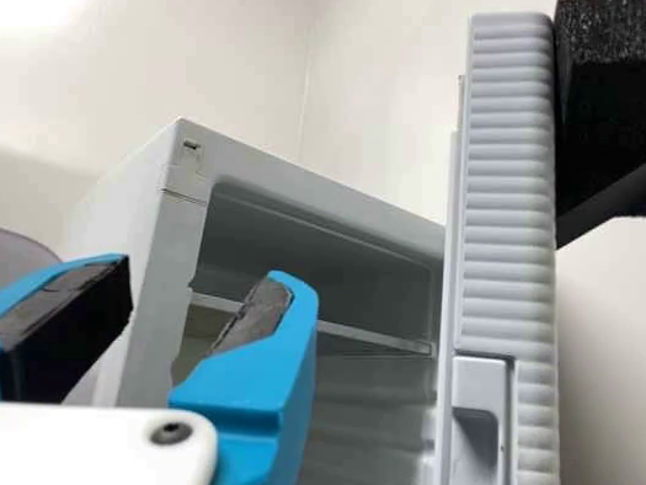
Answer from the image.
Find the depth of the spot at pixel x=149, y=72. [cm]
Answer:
It's 68.5 cm away.
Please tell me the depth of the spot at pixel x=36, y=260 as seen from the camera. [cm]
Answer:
About 34.8 cm from the camera.
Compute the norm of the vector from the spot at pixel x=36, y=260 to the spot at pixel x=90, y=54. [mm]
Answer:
Approximately 396 mm.
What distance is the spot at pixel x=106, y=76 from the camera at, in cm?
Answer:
It's 66.3 cm away.
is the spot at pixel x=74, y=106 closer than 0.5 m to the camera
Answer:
No.
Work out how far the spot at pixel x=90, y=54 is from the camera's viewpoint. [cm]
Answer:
The spot at pixel x=90, y=54 sits about 65.7 cm away.
